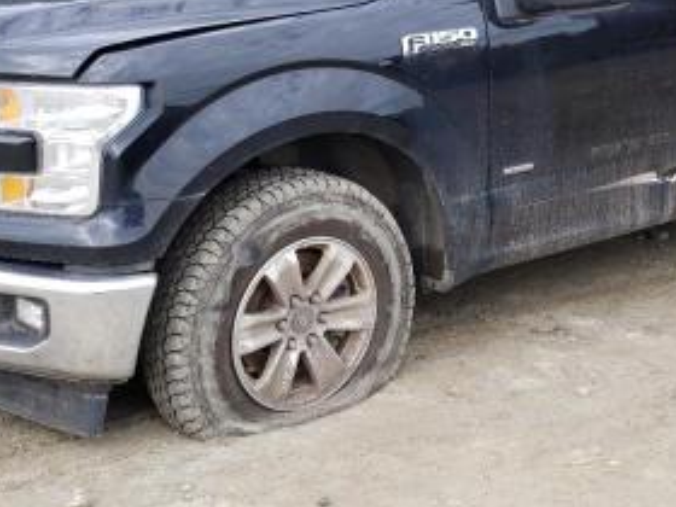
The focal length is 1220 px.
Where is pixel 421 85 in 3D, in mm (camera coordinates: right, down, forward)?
(239, -480, 3473)

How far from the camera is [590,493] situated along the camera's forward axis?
315 cm

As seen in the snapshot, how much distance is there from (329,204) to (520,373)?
948 millimetres

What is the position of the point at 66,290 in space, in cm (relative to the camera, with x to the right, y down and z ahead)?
(-66, 9, 304)

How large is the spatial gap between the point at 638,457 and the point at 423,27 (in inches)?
52.3

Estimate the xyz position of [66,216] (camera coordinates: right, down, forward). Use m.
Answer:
(-0.67, -0.10, 3.07)

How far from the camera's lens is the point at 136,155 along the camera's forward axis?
3043 mm

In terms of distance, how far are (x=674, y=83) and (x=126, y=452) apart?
216 cm

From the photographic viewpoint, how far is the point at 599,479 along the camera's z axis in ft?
10.6

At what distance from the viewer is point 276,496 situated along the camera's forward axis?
3156mm

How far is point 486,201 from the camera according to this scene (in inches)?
146

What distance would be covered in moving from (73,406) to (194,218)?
577 mm

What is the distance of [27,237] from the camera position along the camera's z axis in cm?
306

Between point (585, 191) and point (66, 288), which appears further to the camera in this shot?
point (585, 191)

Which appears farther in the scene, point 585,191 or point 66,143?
point 585,191

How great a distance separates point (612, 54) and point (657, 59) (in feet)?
0.77

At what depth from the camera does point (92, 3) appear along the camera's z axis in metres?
3.13

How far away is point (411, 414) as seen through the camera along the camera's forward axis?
3.61 m

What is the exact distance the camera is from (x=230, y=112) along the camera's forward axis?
10.4ft

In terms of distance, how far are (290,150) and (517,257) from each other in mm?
851

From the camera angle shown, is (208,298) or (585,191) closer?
(208,298)
